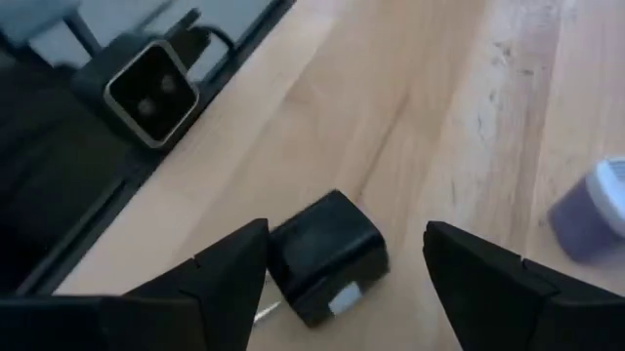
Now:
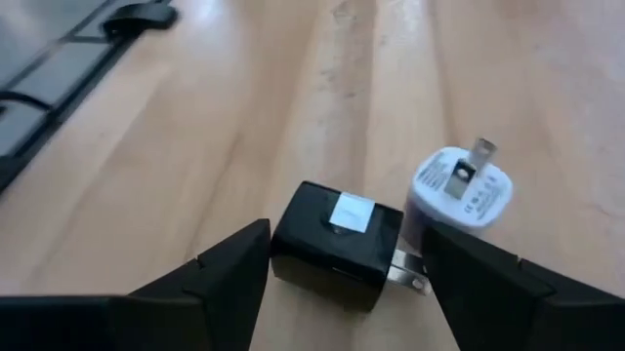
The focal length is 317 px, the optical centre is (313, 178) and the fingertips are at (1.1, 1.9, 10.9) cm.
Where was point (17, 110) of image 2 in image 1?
[212, 44]
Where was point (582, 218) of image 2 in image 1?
out of view
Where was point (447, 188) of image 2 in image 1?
out of view
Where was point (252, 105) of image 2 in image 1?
[420, 68]
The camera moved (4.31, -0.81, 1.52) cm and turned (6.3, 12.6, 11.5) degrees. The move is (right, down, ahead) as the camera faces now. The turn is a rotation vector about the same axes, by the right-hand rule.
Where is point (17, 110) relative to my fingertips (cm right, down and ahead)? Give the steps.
Same point in image 1: (212, 44)
Lens distortion: small
Corrected for the turn = (212, 44) rotated by (-6.3, -12.6, -11.5) degrees = (110, 102)
Disparity in x = 110 - 17 = 93 px
Pixels from centre = 110 - 313 = -203 px
Depth = (focal length * move right - pixels from centre * move ahead) / disparity = (317 * 4.31 - (-203) * 1.52) / 93 = (1366.27 - (-308.56)) / 93 = 1674.83 / 93 = 18.0 cm
Right of the camera ~ -17.0 cm
Down from the camera ~ -3.9 cm
From the fingertips = (right, down, depth) - fingertips = (-17.0, -3.9, 18.0) - (1.1, 1.9, 10.9) = (-18.1, -5.8, 7.1) cm
Between the fingers? no
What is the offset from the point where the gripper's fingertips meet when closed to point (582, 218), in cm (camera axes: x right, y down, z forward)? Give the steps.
Same point in image 1: out of view, so can't triangulate
Estimated depth ~ 12.8 cm
Right of the camera = (x - centre x) * depth / focal length = (582 - 313) * 12.8 / 317 = 10.9 cm
Down from the camera = (y - centre y) * depth / focal length = (218 - 178) * 12.8 / 317 = 1.6 cm
From the fingertips = (right, down, depth) - fingertips = (10.9, 1.6, 12.8) - (1.1, 1.9, 10.9) = (9.8, -0.3, 1.9) cm
Between the fingers? no
